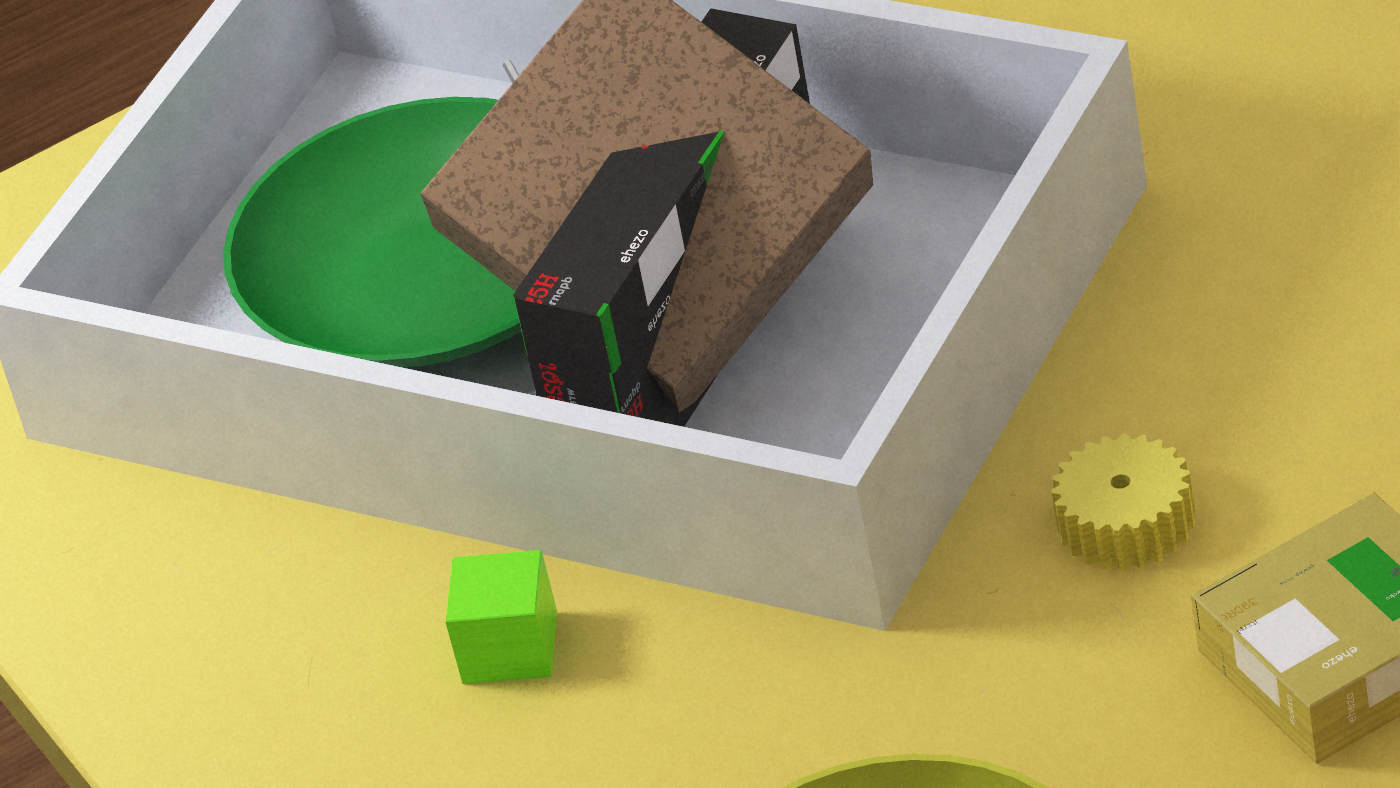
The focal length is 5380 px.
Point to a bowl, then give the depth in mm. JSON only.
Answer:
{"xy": [367, 243], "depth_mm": 2201}

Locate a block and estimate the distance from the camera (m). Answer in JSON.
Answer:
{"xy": [501, 617], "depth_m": 1.989}

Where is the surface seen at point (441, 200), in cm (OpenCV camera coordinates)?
(-9.9, -7.4, 207.0)

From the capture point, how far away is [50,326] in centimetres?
209.9

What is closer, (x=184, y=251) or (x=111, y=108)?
(x=184, y=251)

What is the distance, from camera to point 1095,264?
212.4cm

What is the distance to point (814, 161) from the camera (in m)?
2.065

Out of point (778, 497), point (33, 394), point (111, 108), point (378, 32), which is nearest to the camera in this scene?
point (778, 497)

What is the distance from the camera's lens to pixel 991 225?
204.2 centimetres

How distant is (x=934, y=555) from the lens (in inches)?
79.68

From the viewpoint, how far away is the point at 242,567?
208.1 cm

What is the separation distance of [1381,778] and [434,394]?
0.386 metres

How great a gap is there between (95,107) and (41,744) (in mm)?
1706

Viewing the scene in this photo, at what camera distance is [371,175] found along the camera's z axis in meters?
2.215

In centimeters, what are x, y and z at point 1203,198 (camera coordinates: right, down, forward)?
(20.1, -7.8, 214.8)

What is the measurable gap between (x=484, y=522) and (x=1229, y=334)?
0.298 meters

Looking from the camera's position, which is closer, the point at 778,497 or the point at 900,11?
the point at 778,497

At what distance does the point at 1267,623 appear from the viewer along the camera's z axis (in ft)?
6.324

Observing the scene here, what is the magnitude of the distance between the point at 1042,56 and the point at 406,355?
0.907ft
